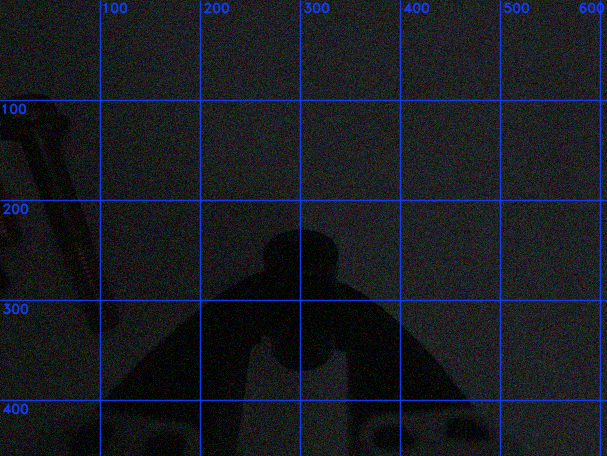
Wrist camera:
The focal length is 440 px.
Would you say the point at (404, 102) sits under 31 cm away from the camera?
Yes
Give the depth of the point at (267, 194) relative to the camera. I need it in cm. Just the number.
14.7
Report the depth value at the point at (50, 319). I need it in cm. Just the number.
15.1
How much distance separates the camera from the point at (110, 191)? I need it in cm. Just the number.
15.0
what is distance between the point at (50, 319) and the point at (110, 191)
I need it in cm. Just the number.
4.7
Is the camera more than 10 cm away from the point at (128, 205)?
Yes
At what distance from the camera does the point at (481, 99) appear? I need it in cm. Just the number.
14.3
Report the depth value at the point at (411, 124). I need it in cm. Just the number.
14.5
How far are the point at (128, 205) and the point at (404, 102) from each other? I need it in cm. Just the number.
9.7
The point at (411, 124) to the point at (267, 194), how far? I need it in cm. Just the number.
5.2
